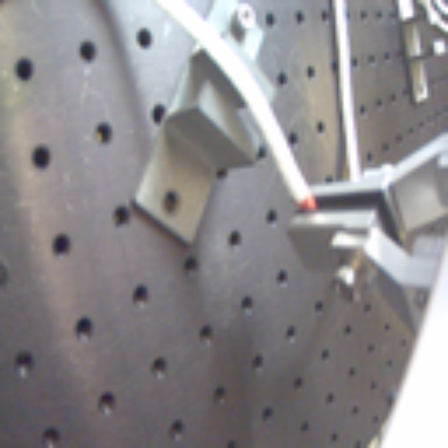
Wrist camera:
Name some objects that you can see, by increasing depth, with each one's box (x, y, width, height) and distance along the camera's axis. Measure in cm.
gray metal bracket: [136, 0, 137, 245]; 13.6 cm
silver metal bolt: [234, 4, 22, 31]; 16.1 cm
white flexible tube: [332, 0, 28, 182]; 21.7 cm

